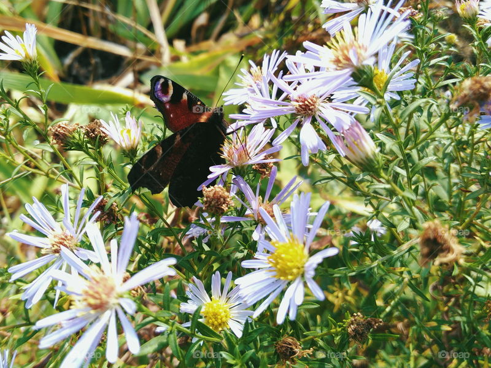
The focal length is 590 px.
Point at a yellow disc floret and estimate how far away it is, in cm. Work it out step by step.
Pixel: (288, 259)
Endpoints: (287, 279), (291, 236)
Apparent size = sqrt((291 - 287)^2 + (279 - 236)^2) = 43 px
True size: about 1.1 cm
Distance from the camera = focal length * true size / apparent size = 590 * 1.1 / 43 = 15.1 cm
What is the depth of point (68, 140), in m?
0.175
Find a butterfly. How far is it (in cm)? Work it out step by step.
Pixel: (181, 145)
Endpoints: (171, 202), (189, 92)
Apparent size = sqrt((189 - 171)^2 + (202 - 92)^2) = 111 px
True size: about 3.4 cm
Distance from the camera = focal length * true size / apparent size = 590 * 3.4 / 111 = 18.1 cm
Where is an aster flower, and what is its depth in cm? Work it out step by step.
Pixel: (285, 260)
Endpoints: (255, 317), (309, 193)
Apparent size = sqrt((309 - 255)^2 + (317 - 193)^2) = 135 px
True size: about 3.5 cm
Distance from the camera = focal length * true size / apparent size = 590 * 3.5 / 135 = 15.3 cm
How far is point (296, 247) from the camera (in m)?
0.151
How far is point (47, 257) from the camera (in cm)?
17.0
